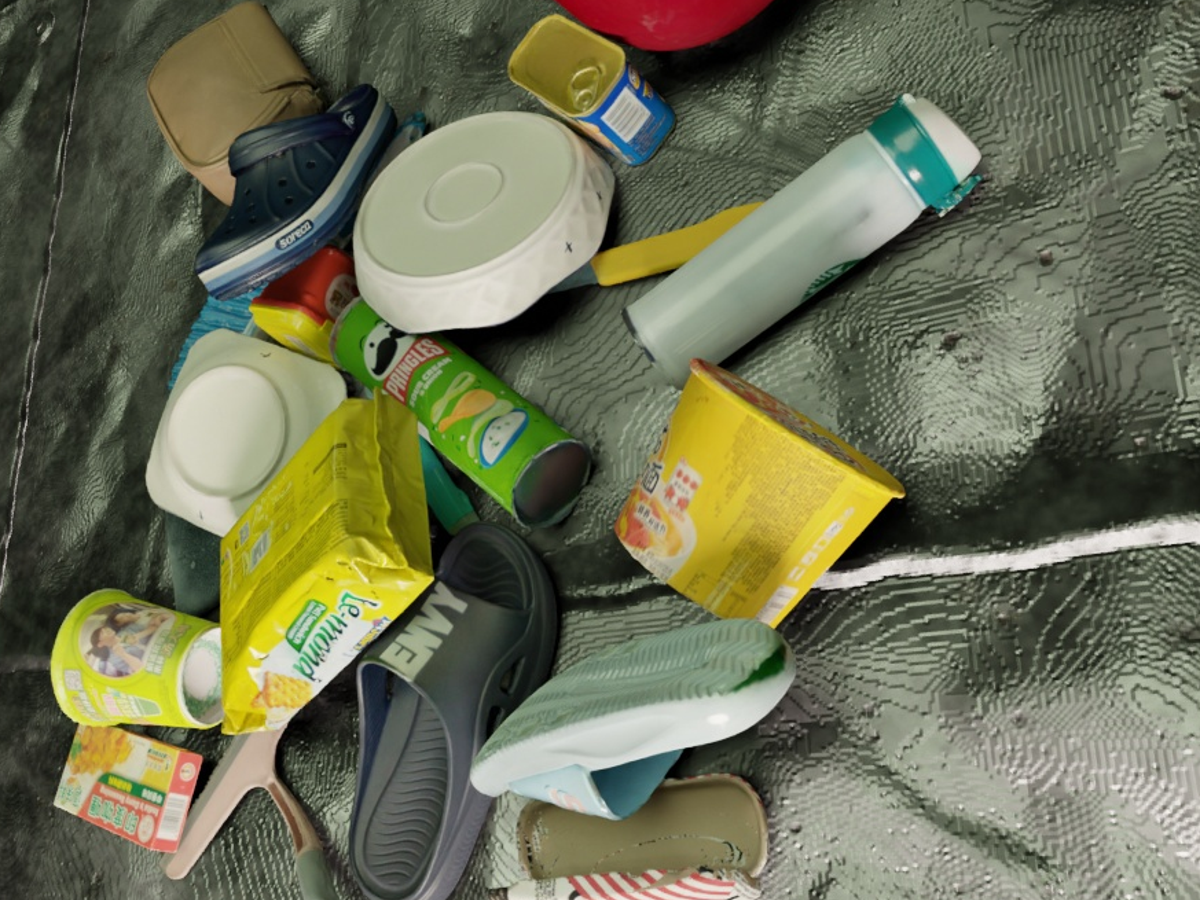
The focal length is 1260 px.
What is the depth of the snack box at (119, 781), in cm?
102.3
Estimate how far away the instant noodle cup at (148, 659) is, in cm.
100.1
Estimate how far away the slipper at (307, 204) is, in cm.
99.2
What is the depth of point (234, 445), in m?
1.01
